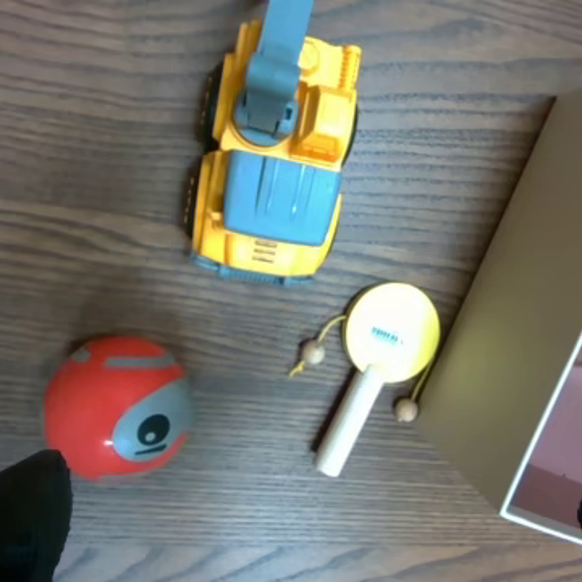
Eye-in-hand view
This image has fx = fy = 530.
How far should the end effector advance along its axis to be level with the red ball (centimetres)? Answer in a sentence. Projected onto the approach axis, the distance from the fingertips to the red ball comes to 8.3 centimeters.
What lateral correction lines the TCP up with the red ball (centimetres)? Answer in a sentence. I need to move sideways to line up with the red ball, and the move is 7.6 centimeters to the left.
